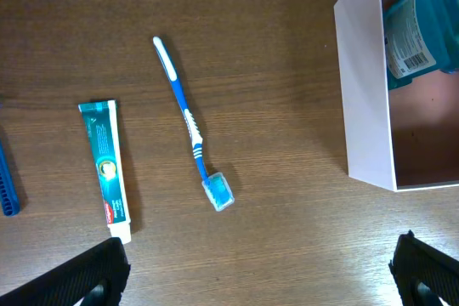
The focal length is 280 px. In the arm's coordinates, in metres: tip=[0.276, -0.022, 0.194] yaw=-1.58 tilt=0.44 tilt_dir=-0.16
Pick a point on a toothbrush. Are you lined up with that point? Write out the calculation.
Toothbrush: pixel (215, 185)
Going straight down, the gripper lands at: (247, 181)
Error right in the image ≈ -0.034 m
Error up in the image ≈ -0.004 m
Image right, in the arm's axes = (cos(yaw), sin(yaw)) = (cos(-1.58), sin(-1.58)) = (-0.009, -1.000)
Image up, in the arm's axes = (-sin(yaw), cos(yaw)) = (1.000, -0.009)
Move = error right × image right + error up × image up = -0.034 × (-0.009, -1.000) + (-0.004) × (1.000, -0.009) = (-0.004, 0.034) m
Target = tip + move = (0.276, -0.022) + (-0.004, 0.034) = (0.272, 0.012) m
Length of the move = √((-0.004)² + 0.034²) = 0.034 m
Lined up (within 0.02 m)? 0.034 ≥ 0.02, so no
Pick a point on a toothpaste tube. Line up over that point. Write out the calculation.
Toothpaste tube: pixel (98, 111)
Going straight down, the gripper lands at: (247, 181)
Error right in the image ≈ -0.152 m
Error up in the image ≈ 0.071 m
Image right, in the arm's axes = (cos(yaw), sin(yaw)) = (cos(-1.58), sin(-1.58)) = (-0.009, -1.000)
Image up, in the arm's axes = (-sin(yaw), cos(yaw)) = (1.000, -0.009)
Move = error right × image right + error up × image up = -0.152 × (-0.009, -1.000) + 0.071 × (1.000, -0.009) = (0.072, 0.151) m
Target = tip + move = (0.276, -0.022) + (0.072, 0.151) = (0.348, 0.129) m
Length of the move = √(0.072² + 0.151²) = 0.167 m
Lined up before the move (within 0.02 m)? 0.167 ≥ 0.02, so no
